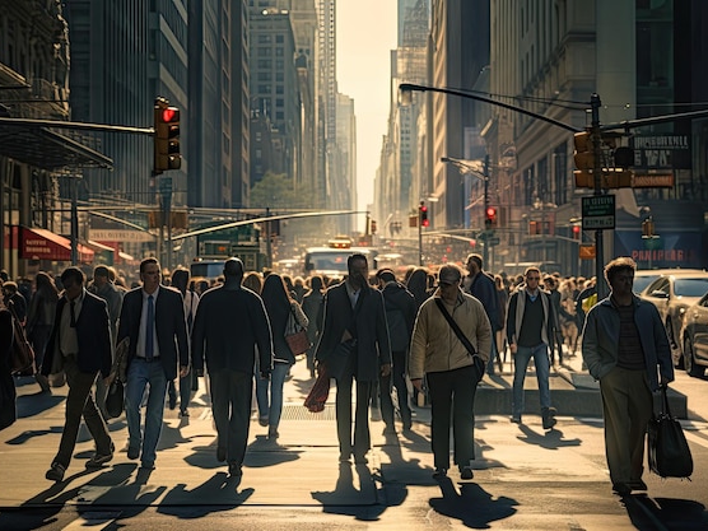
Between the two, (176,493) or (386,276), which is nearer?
(176,493)

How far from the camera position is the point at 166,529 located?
927cm

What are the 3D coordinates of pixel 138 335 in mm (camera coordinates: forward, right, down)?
(12606, -2033, 660)

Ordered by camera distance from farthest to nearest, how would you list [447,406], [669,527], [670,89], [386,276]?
[670,89] → [386,276] → [447,406] → [669,527]

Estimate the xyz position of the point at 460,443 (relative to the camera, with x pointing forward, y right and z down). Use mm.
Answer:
(11898, 948, 1589)

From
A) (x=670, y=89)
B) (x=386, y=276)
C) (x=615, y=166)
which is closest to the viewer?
(x=386, y=276)

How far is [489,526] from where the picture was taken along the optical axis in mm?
9335

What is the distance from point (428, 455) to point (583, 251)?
31.6 metres

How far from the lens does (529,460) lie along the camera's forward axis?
13250 mm

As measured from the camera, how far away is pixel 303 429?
16.2m

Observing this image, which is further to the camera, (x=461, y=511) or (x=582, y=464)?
(x=582, y=464)

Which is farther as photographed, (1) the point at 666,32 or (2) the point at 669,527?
(1) the point at 666,32

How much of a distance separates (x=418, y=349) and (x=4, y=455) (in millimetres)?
4591

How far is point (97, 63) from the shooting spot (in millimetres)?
73450

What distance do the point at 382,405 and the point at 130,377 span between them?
3.95 metres

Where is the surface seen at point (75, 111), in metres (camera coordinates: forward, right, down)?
(72.27, -15.02, -8.32)

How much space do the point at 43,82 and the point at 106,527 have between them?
4195cm

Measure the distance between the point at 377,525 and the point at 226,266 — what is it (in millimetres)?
3837

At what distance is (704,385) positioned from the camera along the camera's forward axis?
22788 millimetres

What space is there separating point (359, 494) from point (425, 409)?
8.25m

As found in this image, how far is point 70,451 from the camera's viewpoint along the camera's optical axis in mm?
11790

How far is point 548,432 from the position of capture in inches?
630

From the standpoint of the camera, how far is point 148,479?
38.7 feet
